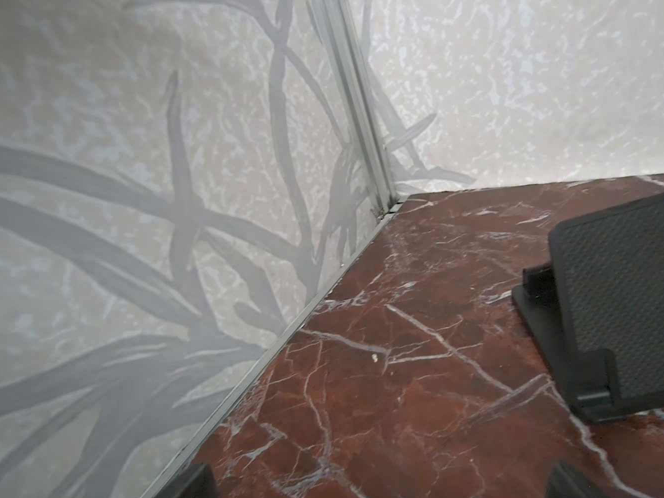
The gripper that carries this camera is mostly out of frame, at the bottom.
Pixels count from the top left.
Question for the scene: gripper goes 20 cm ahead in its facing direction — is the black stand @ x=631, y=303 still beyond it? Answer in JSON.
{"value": false}

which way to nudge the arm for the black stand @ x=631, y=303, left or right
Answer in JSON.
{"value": "right"}

